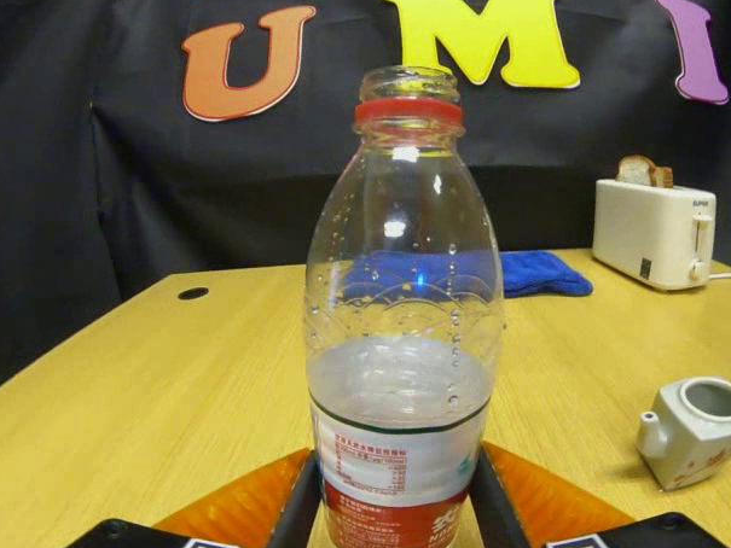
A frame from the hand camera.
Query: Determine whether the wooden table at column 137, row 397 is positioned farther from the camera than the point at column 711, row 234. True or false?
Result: False.
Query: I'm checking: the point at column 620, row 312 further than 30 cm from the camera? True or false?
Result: True.
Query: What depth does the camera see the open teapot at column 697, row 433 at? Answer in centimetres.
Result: 12.3 cm.
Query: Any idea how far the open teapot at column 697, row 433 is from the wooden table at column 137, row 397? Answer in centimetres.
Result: 42.6 cm.
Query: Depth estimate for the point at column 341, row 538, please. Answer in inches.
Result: 4.6 in.
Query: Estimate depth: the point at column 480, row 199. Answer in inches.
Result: 4.1 in.
